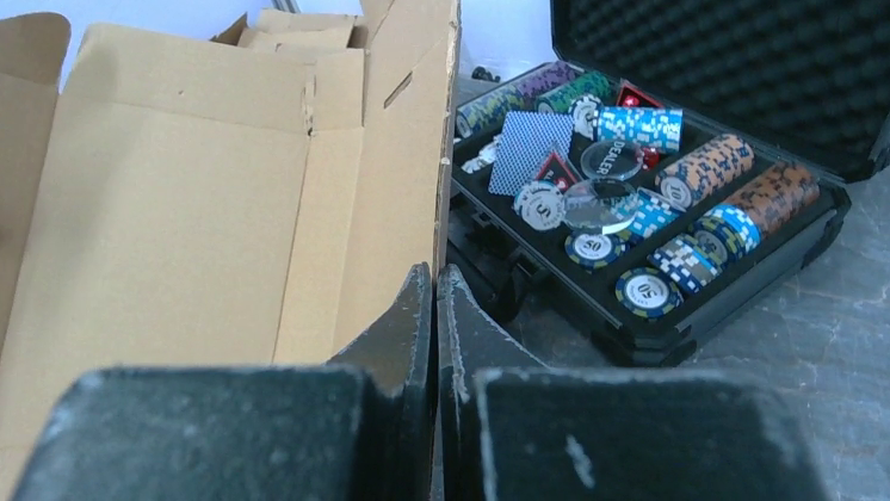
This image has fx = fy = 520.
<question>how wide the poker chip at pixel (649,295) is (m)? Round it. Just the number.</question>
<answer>0.04</answer>
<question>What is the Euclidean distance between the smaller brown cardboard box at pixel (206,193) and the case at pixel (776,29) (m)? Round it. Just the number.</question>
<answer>0.43</answer>
